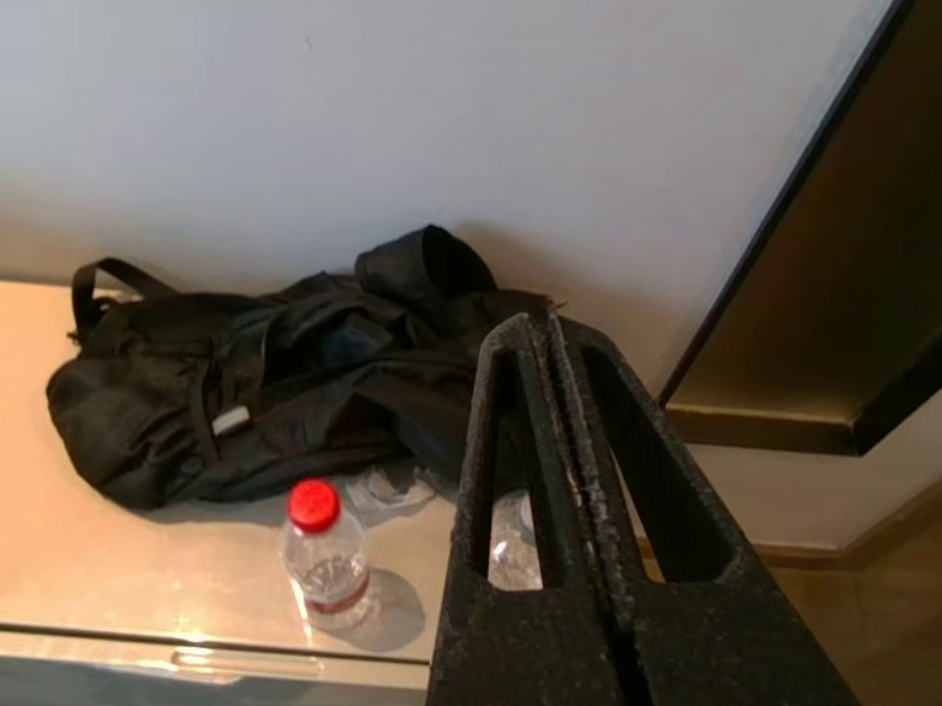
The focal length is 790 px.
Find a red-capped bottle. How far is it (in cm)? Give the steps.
Pixel: (323, 532)
Opposite edges: (283, 558), (365, 547)
Size in pixels = sqrt((365 - 283)**2 + (558 - 547)**2) = 83 px
True size ~ 5.9 cm
Distance = focal length * true size / size in pixels = 790 * 5.9 / 83 = 56.2 cm
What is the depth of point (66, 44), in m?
0.62
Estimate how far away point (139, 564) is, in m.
0.72
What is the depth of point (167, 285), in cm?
88.5
